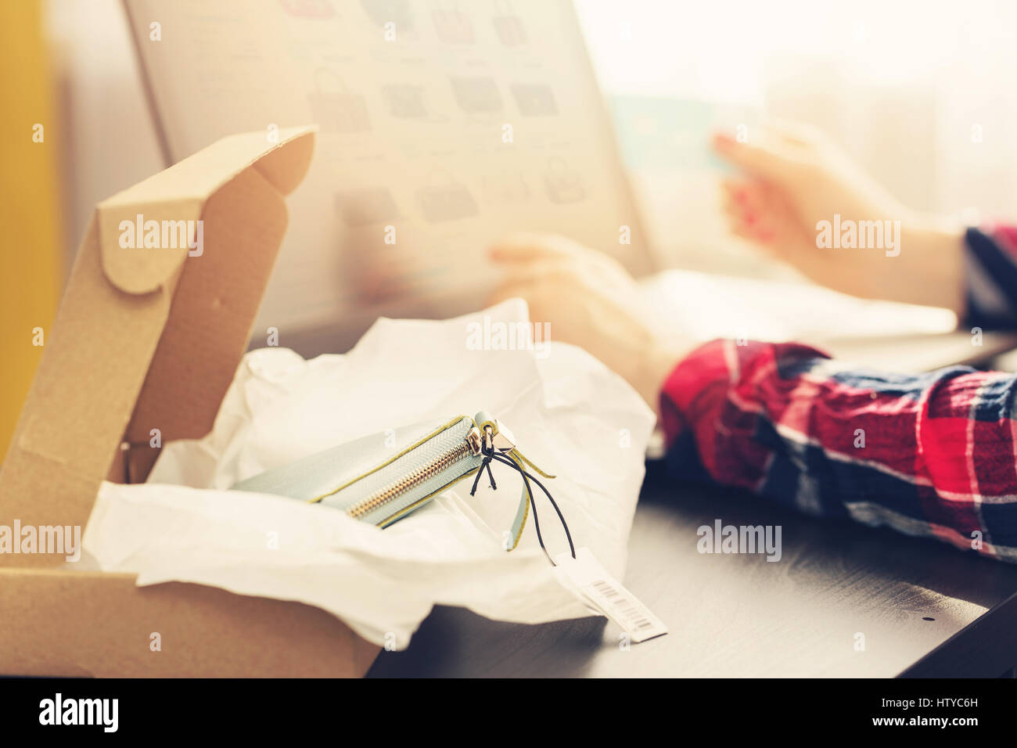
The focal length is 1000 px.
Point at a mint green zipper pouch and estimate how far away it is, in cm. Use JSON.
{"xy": [402, 472], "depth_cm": 49.1}
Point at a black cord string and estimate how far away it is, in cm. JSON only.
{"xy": [529, 491], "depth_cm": 51.6}
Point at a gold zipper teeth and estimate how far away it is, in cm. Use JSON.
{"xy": [407, 481], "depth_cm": 49.0}
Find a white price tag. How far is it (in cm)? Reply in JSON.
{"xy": [607, 595], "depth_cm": 52.1}
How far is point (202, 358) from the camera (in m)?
0.654
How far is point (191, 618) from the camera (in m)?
0.462
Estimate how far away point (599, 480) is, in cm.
57.8
